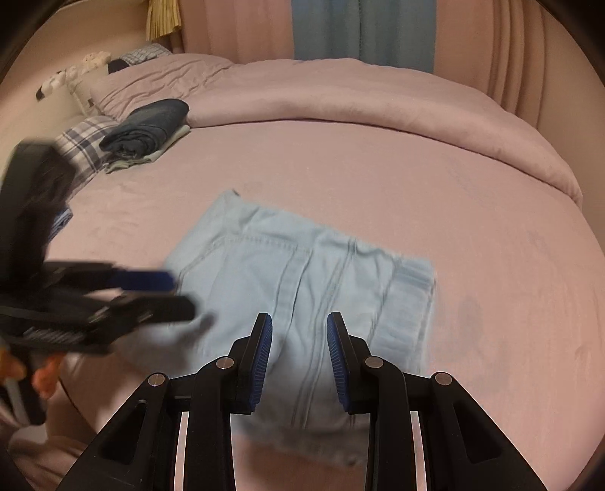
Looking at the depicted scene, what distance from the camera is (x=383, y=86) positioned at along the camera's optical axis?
0.537 metres

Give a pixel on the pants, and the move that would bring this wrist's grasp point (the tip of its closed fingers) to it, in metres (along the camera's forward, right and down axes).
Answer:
[303,264], offset (0.072, -0.001, -0.029)

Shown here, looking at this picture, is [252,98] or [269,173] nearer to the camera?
[269,173]

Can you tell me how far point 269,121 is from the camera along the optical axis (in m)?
0.539

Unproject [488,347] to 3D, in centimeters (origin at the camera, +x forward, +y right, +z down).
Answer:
(16.0, 18.2, 8.9)

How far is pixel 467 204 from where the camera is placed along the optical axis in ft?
0.968

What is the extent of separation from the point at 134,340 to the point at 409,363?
0.836 feet

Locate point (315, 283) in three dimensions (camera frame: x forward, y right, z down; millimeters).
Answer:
(192, 10, 22)

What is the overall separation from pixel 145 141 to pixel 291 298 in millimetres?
576

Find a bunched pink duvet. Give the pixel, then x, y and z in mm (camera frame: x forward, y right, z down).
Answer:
(378,102), at (430, 176, -356)

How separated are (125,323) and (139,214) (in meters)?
0.311

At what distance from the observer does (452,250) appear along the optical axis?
24.1cm

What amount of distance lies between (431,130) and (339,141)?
228mm

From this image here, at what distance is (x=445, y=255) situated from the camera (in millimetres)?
237

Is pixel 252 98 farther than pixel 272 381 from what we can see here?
Yes

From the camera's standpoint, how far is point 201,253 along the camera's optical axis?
205mm

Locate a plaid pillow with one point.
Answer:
(83, 140)

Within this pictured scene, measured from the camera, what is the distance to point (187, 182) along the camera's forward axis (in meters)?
0.366

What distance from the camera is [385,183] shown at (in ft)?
1.078
